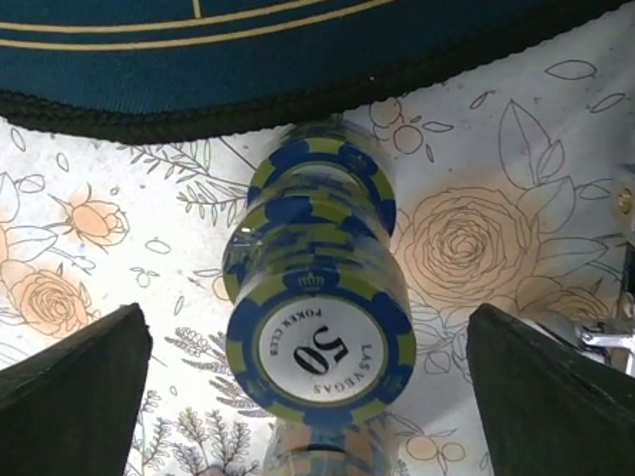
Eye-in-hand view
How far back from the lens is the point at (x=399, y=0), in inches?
Roughly 6in

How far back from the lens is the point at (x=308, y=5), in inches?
Roughly 6in

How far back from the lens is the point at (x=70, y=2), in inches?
Roughly 7in

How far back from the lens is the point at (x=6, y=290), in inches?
Roughly 8in

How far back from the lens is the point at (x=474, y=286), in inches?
Roughly 8in

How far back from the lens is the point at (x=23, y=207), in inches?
Roughly 8in

